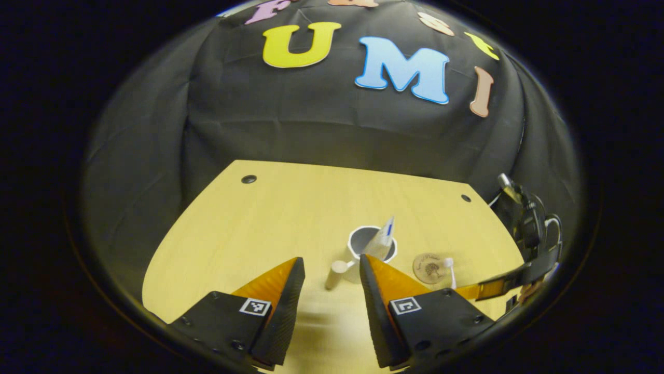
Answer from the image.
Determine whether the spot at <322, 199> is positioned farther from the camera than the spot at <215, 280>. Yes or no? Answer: Yes.
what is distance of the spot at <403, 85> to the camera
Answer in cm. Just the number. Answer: 49.8
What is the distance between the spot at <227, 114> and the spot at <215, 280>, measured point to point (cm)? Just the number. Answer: 78.4
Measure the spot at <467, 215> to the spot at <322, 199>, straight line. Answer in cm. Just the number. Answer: 57.7
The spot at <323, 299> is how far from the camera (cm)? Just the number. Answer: 24.8
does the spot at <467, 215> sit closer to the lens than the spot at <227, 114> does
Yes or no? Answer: Yes.
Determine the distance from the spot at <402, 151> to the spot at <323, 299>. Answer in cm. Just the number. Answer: 69.3
